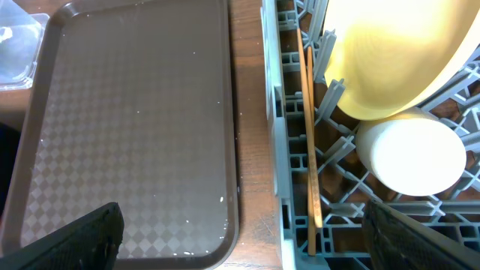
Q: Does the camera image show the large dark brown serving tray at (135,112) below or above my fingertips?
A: Above.
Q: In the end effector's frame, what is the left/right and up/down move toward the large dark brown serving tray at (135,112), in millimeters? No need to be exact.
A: left 144, down 42
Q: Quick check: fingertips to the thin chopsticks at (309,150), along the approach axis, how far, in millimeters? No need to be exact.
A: 163
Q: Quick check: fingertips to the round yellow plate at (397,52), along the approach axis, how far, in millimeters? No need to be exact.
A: 145
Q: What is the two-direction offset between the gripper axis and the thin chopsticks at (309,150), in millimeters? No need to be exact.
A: right 77, down 55
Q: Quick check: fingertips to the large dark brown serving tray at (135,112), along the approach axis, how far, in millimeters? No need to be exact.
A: 245
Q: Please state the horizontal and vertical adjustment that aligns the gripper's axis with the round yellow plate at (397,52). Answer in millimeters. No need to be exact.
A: right 135, up 49
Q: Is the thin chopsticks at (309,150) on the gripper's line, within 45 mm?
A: No.
